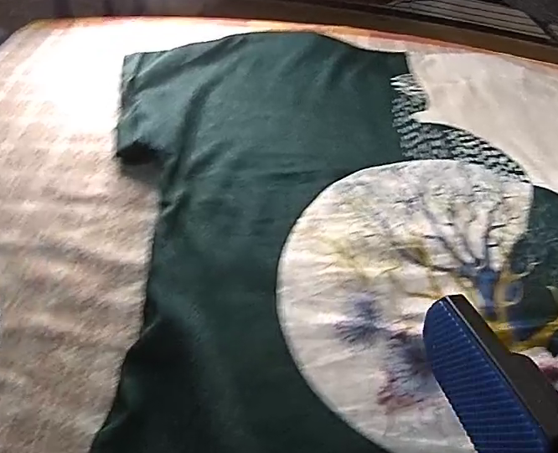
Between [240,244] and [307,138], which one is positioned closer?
[240,244]

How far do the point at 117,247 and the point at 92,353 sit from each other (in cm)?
8.4

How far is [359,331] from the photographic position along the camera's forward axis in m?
0.30

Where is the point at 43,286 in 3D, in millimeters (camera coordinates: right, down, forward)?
(-147, 42, 301)

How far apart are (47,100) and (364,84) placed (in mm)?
323

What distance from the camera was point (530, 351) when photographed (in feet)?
0.98

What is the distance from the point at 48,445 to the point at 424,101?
453 millimetres

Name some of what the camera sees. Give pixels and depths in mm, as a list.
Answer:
- checked bed cover [2, 223]: 335 mm

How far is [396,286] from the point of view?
0.33m

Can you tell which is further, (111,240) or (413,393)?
(111,240)

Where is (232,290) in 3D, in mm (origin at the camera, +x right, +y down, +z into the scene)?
(-28, 40, 315)

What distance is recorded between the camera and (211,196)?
374mm

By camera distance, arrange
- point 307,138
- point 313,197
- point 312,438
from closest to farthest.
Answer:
point 312,438
point 313,197
point 307,138

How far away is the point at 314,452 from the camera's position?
9.68 inches

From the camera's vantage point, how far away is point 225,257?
0.33 meters

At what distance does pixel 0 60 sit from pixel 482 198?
0.53 metres

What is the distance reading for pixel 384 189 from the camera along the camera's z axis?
1.308 ft

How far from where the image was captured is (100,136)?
0.42m
